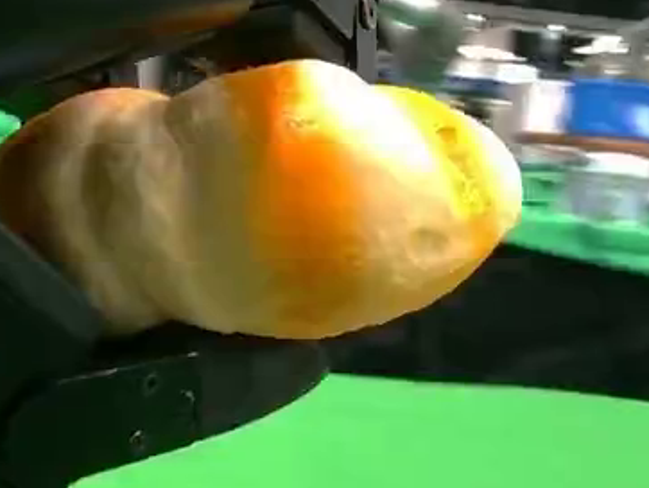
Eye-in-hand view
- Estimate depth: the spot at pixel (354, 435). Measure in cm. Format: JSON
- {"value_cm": 39.5}
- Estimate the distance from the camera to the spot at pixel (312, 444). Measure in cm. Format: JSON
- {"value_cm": 37.9}
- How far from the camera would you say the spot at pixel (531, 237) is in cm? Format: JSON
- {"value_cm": 80.8}
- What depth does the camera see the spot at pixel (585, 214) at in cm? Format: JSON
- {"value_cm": 83.0}
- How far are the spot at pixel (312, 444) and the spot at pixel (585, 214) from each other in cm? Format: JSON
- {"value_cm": 56.2}
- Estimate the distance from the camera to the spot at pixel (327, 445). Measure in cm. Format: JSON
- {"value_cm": 37.9}
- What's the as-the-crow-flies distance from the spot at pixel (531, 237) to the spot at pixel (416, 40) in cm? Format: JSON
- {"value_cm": 70.3}
